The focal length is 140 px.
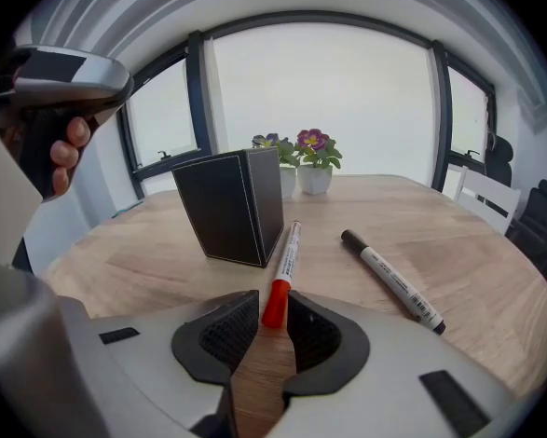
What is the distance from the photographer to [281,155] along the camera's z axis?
25.7 cm

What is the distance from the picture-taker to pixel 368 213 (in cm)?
22.8

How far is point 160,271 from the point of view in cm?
14.9

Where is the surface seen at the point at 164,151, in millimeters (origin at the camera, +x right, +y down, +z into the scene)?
(-876, -554, 904)

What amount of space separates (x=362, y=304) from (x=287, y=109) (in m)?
0.96

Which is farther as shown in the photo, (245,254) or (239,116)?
(239,116)

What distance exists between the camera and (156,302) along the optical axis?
0.11 m

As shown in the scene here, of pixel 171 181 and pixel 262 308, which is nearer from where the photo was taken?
pixel 262 308

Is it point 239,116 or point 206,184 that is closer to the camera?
point 206,184

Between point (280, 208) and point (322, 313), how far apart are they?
13.7 centimetres

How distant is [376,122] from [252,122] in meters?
0.77

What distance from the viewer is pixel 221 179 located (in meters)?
0.11

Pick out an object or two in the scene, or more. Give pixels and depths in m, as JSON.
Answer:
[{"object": "red marker", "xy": [285, 265], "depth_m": 0.133}, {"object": "pen holder", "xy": [233, 206], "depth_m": 0.116}]

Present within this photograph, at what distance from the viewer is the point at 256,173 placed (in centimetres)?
11.2

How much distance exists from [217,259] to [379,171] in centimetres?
108.5

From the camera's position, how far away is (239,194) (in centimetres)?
10.9

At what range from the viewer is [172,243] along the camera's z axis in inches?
8.07

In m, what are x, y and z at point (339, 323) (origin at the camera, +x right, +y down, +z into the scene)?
(0.033, 0.052, 0.056)
